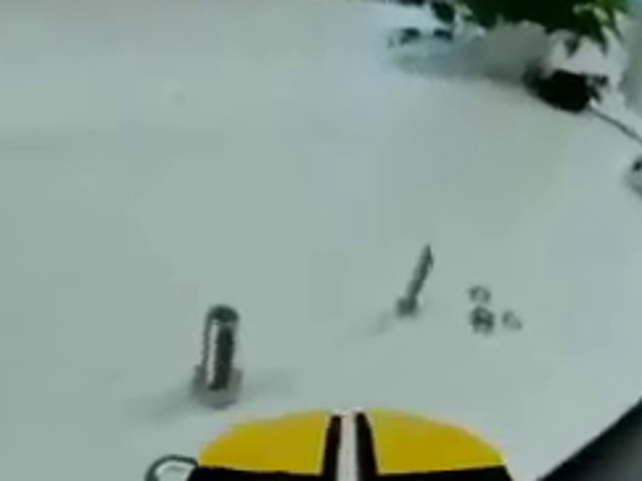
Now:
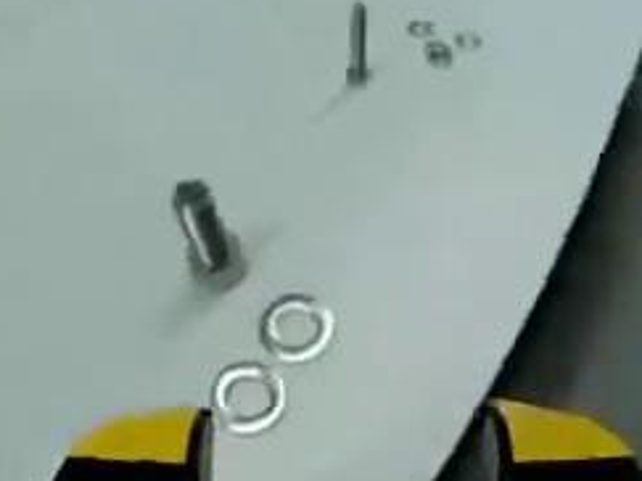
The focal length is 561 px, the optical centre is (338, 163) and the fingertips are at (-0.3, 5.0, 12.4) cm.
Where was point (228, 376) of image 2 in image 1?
[168, 463]
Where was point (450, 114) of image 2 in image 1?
[469, 370]
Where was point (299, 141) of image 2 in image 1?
[331, 333]
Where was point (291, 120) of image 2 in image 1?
[335, 318]
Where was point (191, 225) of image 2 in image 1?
[212, 340]
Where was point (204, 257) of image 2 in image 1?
[209, 372]
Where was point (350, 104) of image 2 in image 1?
[391, 329]
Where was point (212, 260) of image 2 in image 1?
[215, 378]
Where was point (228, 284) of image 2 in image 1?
[217, 404]
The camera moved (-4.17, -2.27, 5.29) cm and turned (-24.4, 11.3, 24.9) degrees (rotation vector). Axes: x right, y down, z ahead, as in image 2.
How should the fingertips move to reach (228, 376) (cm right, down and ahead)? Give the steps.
Match in image 1: (168, 463)
Lens distortion: too large to triangulate
Depth by eye: about 25.8 cm
Right of the camera: about -5.4 cm
Down from the camera: about 10.5 cm
From the fingertips = (right, down, depth) - fingertips = (-5.4, 10.5, 25.8) - (-0.3, 5.0, 12.4) = (-5.1, 5.5, 13.4) cm
Is that point where the fingertips would close? no
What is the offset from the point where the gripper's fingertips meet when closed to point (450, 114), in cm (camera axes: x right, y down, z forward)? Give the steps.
Match in image 1: (469, 370)
Lens distortion: too large to triangulate
Depth by eye: about 36.7 cm
Right of the camera = (x - centre x) * depth / focal length = (450 - 338) * 36.7 / 561 = 7.3 cm
Down from the camera = (y - centre y) * depth / focal length = (114 - 163) * 36.7 / 561 = -3.2 cm
From the fingertips = (right, down, depth) - fingertips = (7.3, -3.2, 36.7) - (-0.3, 5.0, 12.4) = (7.6, -8.2, 24.3) cm
Is that point where the fingertips would close? no
